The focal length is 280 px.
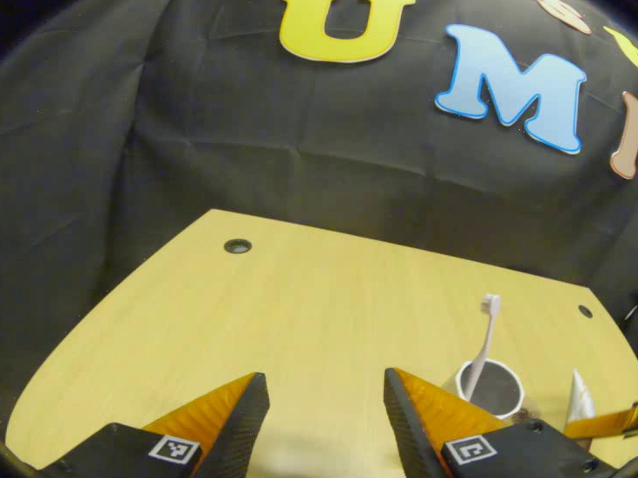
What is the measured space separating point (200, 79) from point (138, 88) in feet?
0.886

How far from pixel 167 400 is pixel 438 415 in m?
0.273

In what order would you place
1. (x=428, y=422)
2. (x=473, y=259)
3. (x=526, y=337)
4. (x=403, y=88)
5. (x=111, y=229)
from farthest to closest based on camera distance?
1. (x=111, y=229)
2. (x=473, y=259)
3. (x=403, y=88)
4. (x=526, y=337)
5. (x=428, y=422)

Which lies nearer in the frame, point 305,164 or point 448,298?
point 448,298

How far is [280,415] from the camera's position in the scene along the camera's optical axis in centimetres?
22.7

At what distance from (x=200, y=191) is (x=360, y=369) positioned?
745 mm

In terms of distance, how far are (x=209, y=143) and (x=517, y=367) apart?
93.3 cm

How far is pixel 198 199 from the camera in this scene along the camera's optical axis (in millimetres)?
811

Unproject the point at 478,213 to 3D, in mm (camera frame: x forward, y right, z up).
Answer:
(602, 396, 77)

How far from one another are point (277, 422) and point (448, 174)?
64.6cm

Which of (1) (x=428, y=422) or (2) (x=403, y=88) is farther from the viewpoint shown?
(2) (x=403, y=88)

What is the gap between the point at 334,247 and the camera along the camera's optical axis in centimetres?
58.4

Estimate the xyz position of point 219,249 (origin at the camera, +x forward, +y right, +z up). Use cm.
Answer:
(51.3, -19.5, -2.1)

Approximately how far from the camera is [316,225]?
2.452 ft

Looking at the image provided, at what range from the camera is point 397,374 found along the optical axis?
0.422ft

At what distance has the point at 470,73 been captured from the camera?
46.9 cm

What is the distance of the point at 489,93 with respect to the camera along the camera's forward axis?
0.476m

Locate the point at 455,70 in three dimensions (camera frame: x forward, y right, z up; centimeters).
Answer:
(48.2, 32.1, 46.8)

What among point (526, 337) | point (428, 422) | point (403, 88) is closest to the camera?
point (428, 422)

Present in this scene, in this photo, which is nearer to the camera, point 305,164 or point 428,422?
point 428,422

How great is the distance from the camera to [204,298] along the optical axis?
0.379 meters

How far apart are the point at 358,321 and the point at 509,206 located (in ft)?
1.683

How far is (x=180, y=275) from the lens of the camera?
1.376 feet
